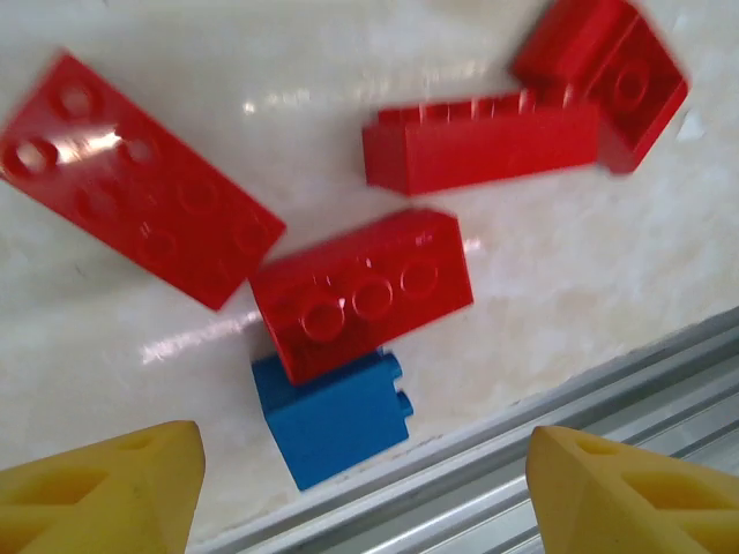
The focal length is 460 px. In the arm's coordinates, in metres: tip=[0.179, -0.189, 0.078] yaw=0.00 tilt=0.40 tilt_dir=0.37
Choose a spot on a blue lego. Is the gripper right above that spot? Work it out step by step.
Blue lego: pixel (329, 424)
Spot straight below the gripper: (309, 352)
Gap right in the picture ~ 0.004 m
Gap up in the picture ~ -0.021 m
Picture right, in the arm's axes = (cos(yaw), sin(yaw)) = (cos(0.00), sin(0.00)) = (1.000, 0.000)
Picture up, in the arm's axes = (-sin(yaw), cos(yaw)) = (0.000, 1.000)
Move = gap right * picture right + gap up * picture up = 0.004 * (1.000, 0.000) + (-0.021) * (0.000, 1.000) = (0.004, -0.021) m
Goal = tip + move = (0.179, -0.189) + (0.004, -0.021) = (0.183, -0.210) m
Distance to move = sqrt(0.004**2 + (-0.021)**2) = 0.021 m
Lined up (within 0.02 m)? 0.021 >= 0.02, so no
